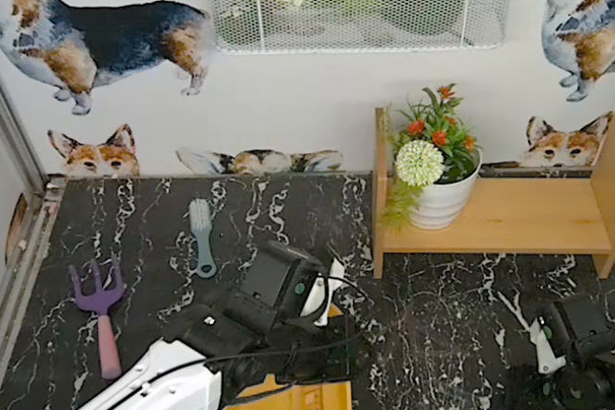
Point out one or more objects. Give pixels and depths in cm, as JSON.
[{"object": "purple pink garden fork", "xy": [101, 295], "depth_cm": 108.1}, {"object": "teal cleaning brush", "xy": [200, 212], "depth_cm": 117.9}, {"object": "white potted plant", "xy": [442, 202], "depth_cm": 98.8}, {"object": "wooden shelf", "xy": [506, 215], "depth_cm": 107.9}]
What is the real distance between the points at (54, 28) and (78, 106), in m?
0.151
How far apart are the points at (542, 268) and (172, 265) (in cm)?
59.1
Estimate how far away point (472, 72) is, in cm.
112.8
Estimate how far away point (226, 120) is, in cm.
118.8
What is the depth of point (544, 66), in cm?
112.1
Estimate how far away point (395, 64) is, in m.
1.115
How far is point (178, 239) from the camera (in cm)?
115.7
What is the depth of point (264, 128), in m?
1.205
